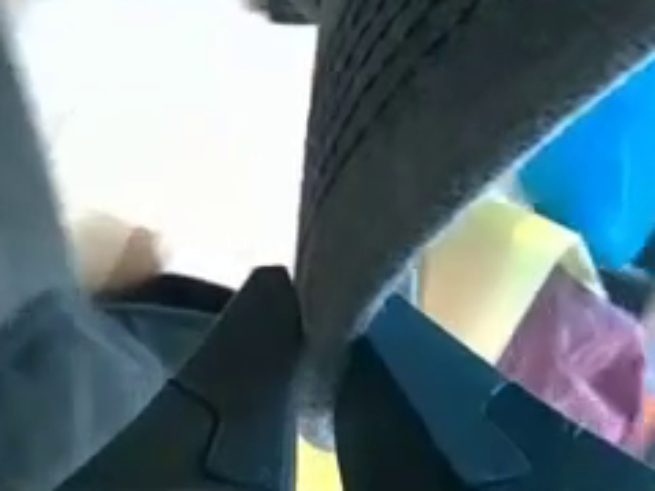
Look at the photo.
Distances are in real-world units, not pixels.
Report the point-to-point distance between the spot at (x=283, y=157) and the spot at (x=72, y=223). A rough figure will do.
They're about 9cm apart.
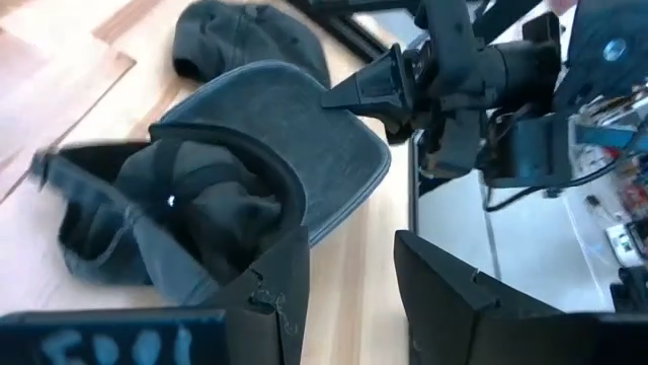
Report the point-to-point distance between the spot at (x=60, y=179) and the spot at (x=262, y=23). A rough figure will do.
They're about 25cm apart.
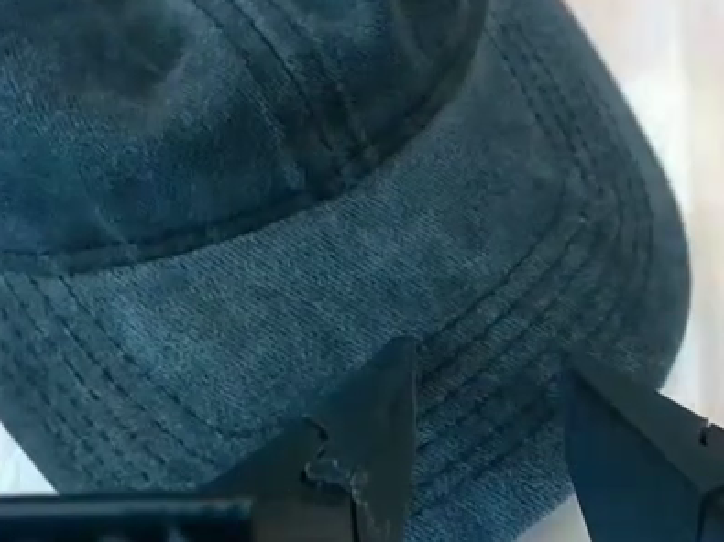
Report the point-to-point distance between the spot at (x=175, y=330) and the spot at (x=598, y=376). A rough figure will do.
They're about 9cm apart.
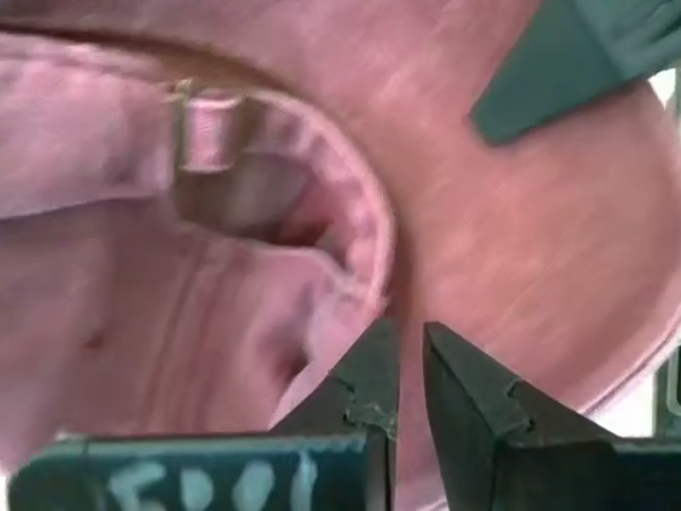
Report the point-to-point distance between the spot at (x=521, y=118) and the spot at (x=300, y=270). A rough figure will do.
They're about 7cm apart.
